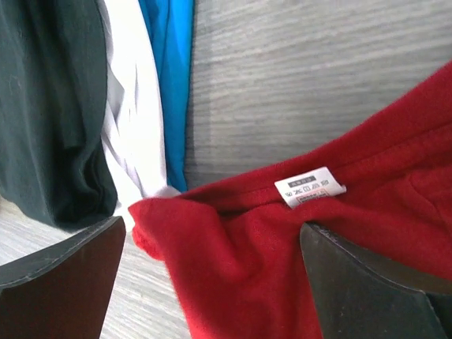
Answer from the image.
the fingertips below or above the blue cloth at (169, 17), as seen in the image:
below
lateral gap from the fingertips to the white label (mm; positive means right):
47
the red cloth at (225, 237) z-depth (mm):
153
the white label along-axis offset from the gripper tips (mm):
6
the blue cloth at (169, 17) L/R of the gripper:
left
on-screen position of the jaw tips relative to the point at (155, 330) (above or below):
above
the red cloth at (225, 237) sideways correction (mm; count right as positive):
7
